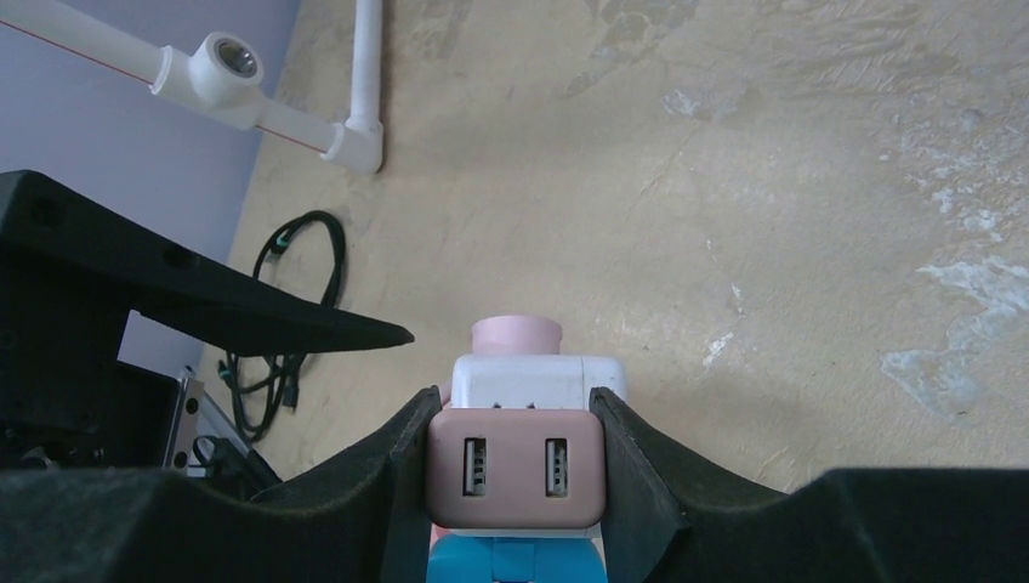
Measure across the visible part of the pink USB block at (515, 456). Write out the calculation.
True size: about 2.4 cm
Edge pixels: (515, 409), (515, 527)
Size in the image = 527 - 409 = 118 px
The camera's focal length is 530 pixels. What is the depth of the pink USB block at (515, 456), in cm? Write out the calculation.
Depth = focal length * true size / size in the image = 530 * 2.4 / 118 = 10.8 cm
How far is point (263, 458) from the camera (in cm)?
52.8
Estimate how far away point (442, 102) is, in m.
0.43
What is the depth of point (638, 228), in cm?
28.4
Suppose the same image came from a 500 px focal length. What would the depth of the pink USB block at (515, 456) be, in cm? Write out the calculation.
Depth = focal length * true size / size in the image = 500 * 2.4 / 118 = 10.2 cm
